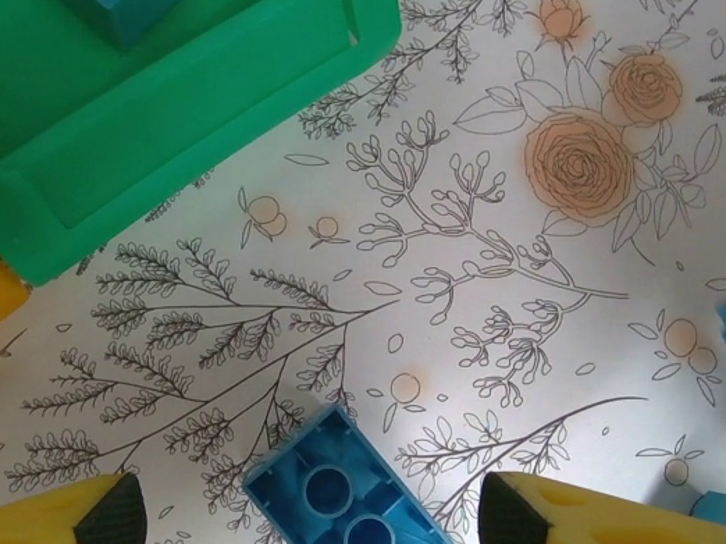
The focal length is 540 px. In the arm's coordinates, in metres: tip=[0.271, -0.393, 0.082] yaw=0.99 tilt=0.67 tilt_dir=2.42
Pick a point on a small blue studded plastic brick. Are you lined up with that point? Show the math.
Small blue studded plastic brick: pixel (369, 536)
Spot straight below the gripper: (290, 472)
Offset right in the image ≈ 0.020 m
Offset up in the image ≈ -0.016 m
Image right, in the arm's axes = (cos(yaw), sin(yaw)) = (cos(0.99), sin(0.99)) = (0.549, 0.836)
Image up, in the arm's axes = (-sin(yaw), cos(yaw)) = (-0.836, 0.549)
Move = offset right × image right + offset up × image up = 0.020 × (0.549, 0.836) + (-0.016) × (-0.836, 0.549) = (0.024, 0.008) m
New position = tip + move = (0.271, -0.393) + (0.024, 0.008) = (0.295, -0.385) m
Length of the move = √(0.024² + 0.008²) = 0.025 m
Lined up (within 0.02 m)? 0.025 ≥ 0.02, so no
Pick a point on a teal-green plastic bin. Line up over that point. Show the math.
Teal-green plastic bin: pixel (200, 98)
Spot straight below the gripper: (290, 472)
Offset right in the image ≈ -0.024 m
Offset up in the image ≈ 0.091 m
Image right, in the arm's axes = (cos(yaw), sin(yaw)) = (cos(0.99), sin(0.99)) = (0.549, 0.836)
Image up, in the arm's axes = (-sin(yaw), cos(yaw)) = (-0.836, 0.549)
Move = offset right × image right + offset up × image up = -0.024 × (0.549, 0.836) + 0.091 × (-0.836, 0.549) = (-0.089, 0.030) m
New position = tip + move = (0.271, -0.393) + (-0.089, 0.030) = (0.182, -0.363) m
Length of the move = √((-0.089)² + 0.030²) = 0.094 m
Lined up before moving (within 0.02 m)? 0.094 ≥ 0.02, so no
